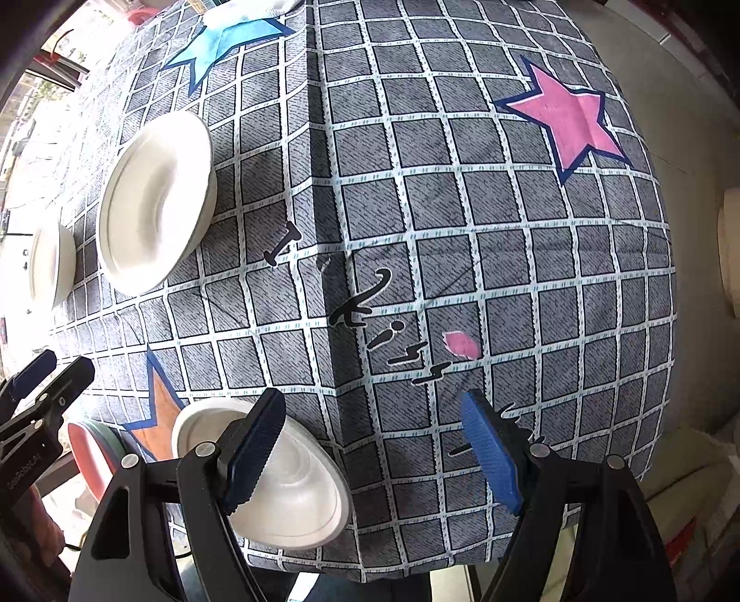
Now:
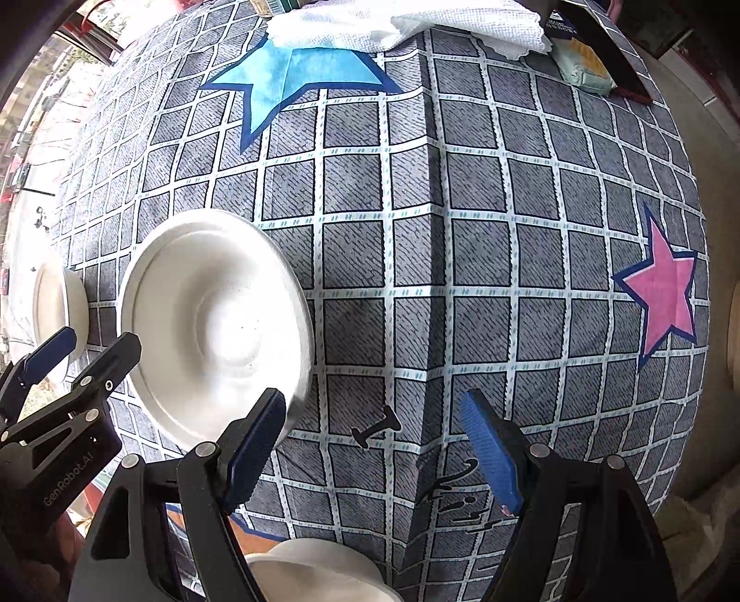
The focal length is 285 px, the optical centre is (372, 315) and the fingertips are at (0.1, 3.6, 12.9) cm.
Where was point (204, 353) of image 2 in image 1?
[158, 230]
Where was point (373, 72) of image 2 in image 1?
[276, 27]
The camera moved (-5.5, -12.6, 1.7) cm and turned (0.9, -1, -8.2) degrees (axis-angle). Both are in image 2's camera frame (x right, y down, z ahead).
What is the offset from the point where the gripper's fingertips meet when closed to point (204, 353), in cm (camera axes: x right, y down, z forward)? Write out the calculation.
In image 1: (158, 230)
Lens distortion: too large to triangulate
Depth by eye ~ 16.6 cm
Right of the camera ~ -11.3 cm
Down from the camera ~ 2.5 cm
From the fingertips = (right, down, depth) - fingertips = (-11.3, 2.5, 16.6) - (0.1, 3.6, 12.9) = (-11.4, -1.1, 3.7) cm
Between the fingers? no
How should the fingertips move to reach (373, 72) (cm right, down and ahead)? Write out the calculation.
In image 1: (276, 27)
Lens distortion: too large to triangulate
Depth by eye ~ 15.2 cm
Right of the camera ~ 0.1 cm
Down from the camera ~ -17.7 cm
From the fingertips = (right, down, depth) - fingertips = (0.1, -17.7, 15.2) - (0.1, 3.6, 12.9) = (0.0, -21.3, 2.3) cm
Between the fingers? no
